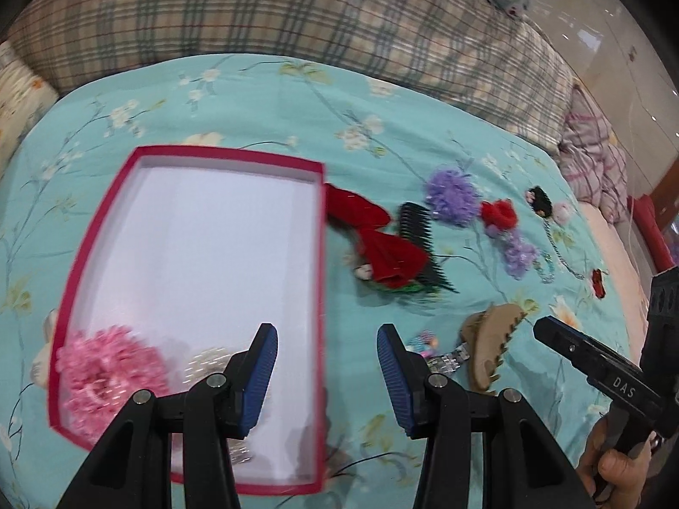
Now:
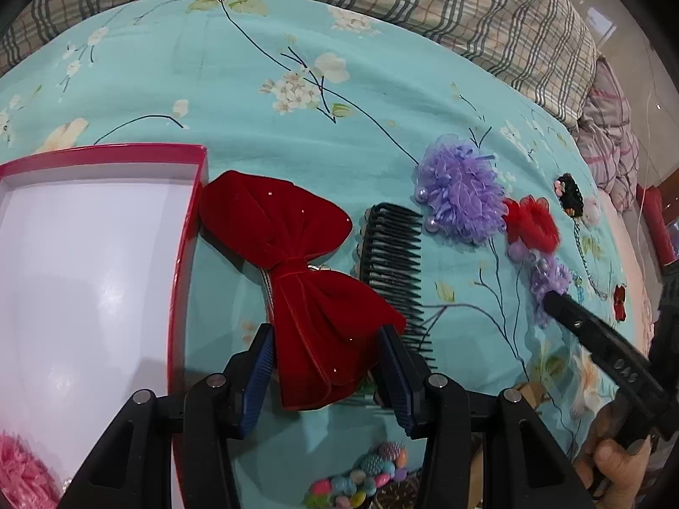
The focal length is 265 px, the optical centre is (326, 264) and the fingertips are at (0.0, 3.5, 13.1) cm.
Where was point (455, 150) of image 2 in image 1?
[446, 172]
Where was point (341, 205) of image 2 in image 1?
[385, 203]
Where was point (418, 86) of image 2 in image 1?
[425, 135]
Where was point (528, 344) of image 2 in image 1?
[506, 285]
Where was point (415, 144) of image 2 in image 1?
[424, 171]
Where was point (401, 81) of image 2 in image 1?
[414, 132]
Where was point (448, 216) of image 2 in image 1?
[444, 209]
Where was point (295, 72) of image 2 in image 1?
[353, 127]
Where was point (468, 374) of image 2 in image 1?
[466, 296]
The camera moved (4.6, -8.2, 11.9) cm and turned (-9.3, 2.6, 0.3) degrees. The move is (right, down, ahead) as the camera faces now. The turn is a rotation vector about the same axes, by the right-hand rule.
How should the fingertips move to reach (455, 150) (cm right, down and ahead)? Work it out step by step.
Match in image 1: (446, 172)
Lens distortion: significant, but it mostly cancels in the depth
With the camera's turn undone = (446, 172) rotated by (9.3, -2.6, -0.3) degrees = (439, 122)
Disparity in y = 122 - 150 = -28 px
Pixels from centre = 122 - 264 = -142 px
Depth = (focal length × move down - pixels from centre × move ahead) / disparity = (265 × (-8.2) - (-142) × 11.9) / (-28) = (-2173 - (-1689.8)) / (-28) = -483.2 / (-28) = 17.3 cm
Right of the camera ≈ 9.9 cm
Down from the camera ≈ -8.8 cm
Offset = (right, down, depth) - fingertips = (9.9, -8.8, 17.3) - (0.0, 3.5, 13.1) = (9.9, -12.3, 4.2) cm
Between the fingers? no
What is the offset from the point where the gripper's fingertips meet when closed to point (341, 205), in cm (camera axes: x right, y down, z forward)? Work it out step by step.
Match in image 1: (385, 203)
Lens distortion: too large to triangulate
Estimated depth ≈ 16.6 cm
Right of the camera = (x - centre x) × depth / focal length = (341 - 326) × 16.6 / 265 = 0.9 cm
Down from the camera = (y - centre y) × depth / focal length = (205 - 264) × 16.6 / 265 = -3.7 cm
Offset = (right, down, depth) - fingertips = (0.9, -3.7, 16.6) - (0.0, 3.5, 13.1) = (0.9, -7.2, 3.5) cm
Between the fingers? no
